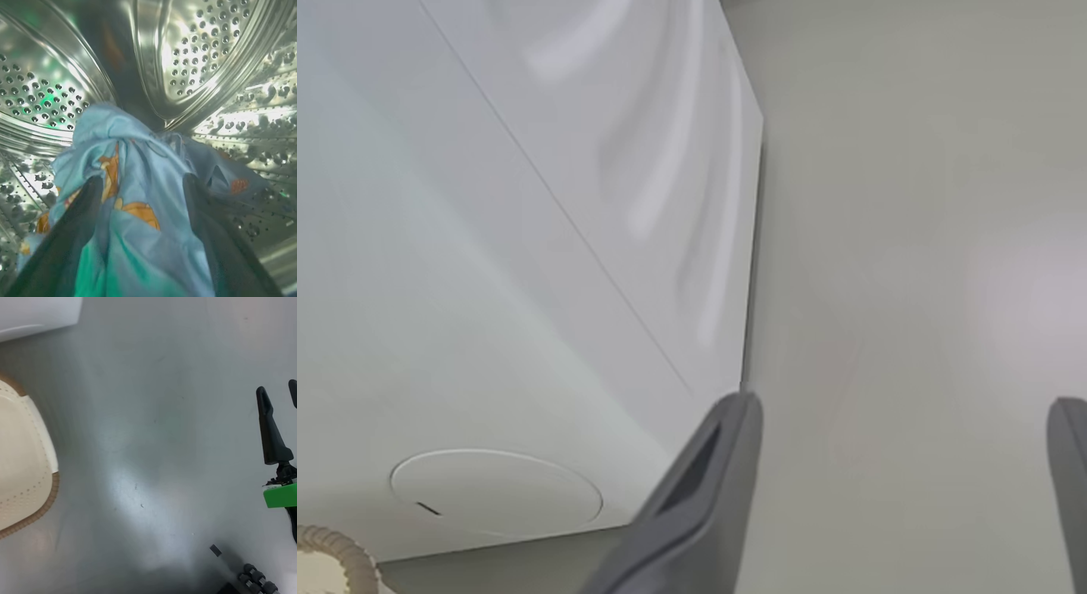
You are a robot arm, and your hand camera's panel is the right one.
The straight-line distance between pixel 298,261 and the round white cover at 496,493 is 17 cm.
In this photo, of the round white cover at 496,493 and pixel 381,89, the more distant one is the round white cover at 496,493.
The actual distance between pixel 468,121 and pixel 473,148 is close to 1 cm.
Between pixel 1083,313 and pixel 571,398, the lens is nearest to pixel 571,398.
